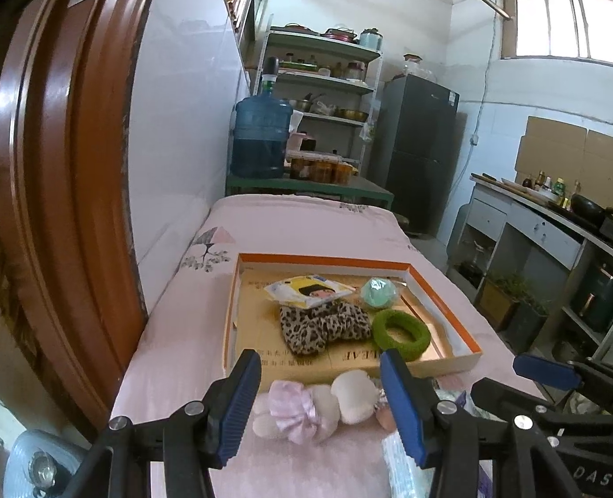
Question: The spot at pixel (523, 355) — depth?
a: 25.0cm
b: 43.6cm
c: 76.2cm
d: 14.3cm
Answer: d

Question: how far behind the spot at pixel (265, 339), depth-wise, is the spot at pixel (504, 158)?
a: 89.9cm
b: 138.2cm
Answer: b

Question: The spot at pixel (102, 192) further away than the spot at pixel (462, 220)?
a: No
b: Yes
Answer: a

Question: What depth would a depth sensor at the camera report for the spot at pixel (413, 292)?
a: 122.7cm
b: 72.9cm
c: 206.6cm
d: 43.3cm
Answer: d

